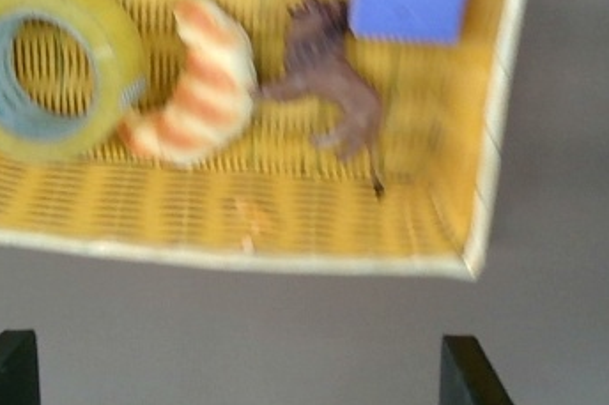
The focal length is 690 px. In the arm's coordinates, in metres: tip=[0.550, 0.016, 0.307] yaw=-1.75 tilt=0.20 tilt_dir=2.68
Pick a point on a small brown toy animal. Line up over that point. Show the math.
Small brown toy animal: at (316, 64)
Spot straight below the gripper: (293, 63)
Offset right in the picture ≈ 0.013 m
Offset up in the picture ≈ -0.001 m
Picture right, in the arm's axes = (cos(yaw), sin(yaw)) = (cos(-1.75), sin(-1.75)) = (-0.178, -0.984)
Picture up, in the arm's axes = (-sin(yaw), cos(yaw)) = (0.984, -0.178)
Move = offset right × picture right + offset up × picture up = 0.013 × (-0.178, -0.984) + (-0.001) × (0.984, -0.178) = (-0.003, -0.013) m
New position = tip + move = (0.550, 0.016) + (-0.003, -0.013) = (0.547, 0.003) m
Distance to move = √((-0.003)² + (-0.013)²) = 0.013 m
Already lined up (within 0.02 m)? 0.013 < 0.02, so yes
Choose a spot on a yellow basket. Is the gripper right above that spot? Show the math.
Yellow basket: at (273, 204)
Spot straight below the gripper: (293, 63)
Offset right in the picture ≈ -0.015 m
Offset up in the picture ≈ -0.101 m
Picture right, in the arm's axes = (cos(yaw), sin(yaw)) = (cos(-1.75), sin(-1.75)) = (-0.178, -0.984)
Picture up, in the arm's axes = (-sin(yaw), cos(yaw)) = (0.984, -0.178)
Move = offset right × picture right + offset up × picture up = -0.015 × (-0.178, -0.984) + (-0.101) × (0.984, -0.178) = (-0.097, 0.033) m
New position = tip + move = (0.550, 0.016) + (-0.097, 0.033) = (0.453, 0.049) m
Distance to move = √((-0.097)² + 0.033²) = 0.102 m
Lined up (within 0.02 m)? 0.102 ≥ 0.02, so no
